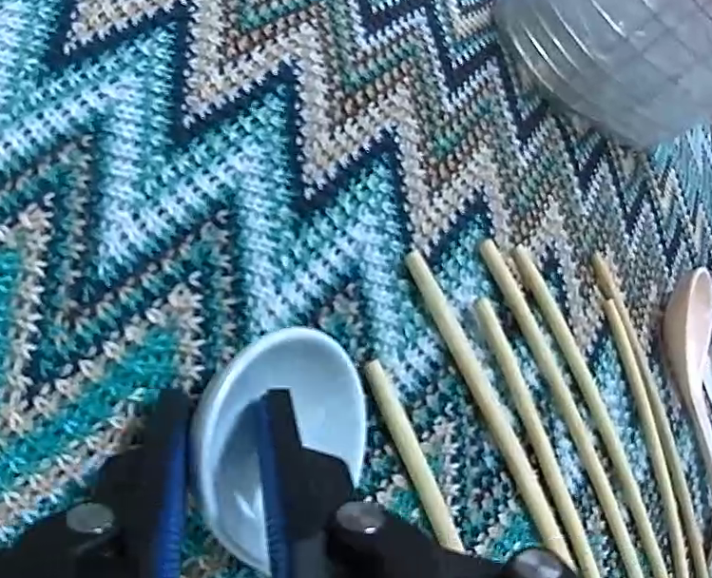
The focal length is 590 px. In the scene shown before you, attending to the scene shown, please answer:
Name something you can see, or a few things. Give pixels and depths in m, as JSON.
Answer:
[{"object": "zigzag cloth", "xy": [7, 184], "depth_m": 0.111}, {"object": "light blue spoon", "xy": [311, 384], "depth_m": 0.122}, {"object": "basket", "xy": [644, 32], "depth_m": 0.215}, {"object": "pink spoon", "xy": [691, 327], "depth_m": 0.240}]

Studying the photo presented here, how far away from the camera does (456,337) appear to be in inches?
6.56

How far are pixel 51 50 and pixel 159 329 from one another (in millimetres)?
79

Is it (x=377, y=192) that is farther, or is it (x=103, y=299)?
(x=377, y=192)

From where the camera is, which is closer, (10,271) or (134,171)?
(10,271)

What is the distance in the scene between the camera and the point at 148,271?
0.412 feet

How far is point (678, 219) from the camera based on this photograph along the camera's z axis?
0.32 m

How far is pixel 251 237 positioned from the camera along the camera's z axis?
0.14 meters

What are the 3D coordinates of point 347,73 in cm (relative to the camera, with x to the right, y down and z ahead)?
(-0.1, -7.1, 18.6)

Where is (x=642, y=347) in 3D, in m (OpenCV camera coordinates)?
(0.130, 0.027, 0.240)

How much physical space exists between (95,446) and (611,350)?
0.20 m

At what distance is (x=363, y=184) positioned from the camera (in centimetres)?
17.2

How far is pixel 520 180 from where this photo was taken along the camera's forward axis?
0.729ft

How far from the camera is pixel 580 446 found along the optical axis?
19.0 cm

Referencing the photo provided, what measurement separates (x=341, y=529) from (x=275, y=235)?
0.286ft

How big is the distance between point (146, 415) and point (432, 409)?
3.11 inches

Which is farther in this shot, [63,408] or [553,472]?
[553,472]

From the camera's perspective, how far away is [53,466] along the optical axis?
10.2 centimetres
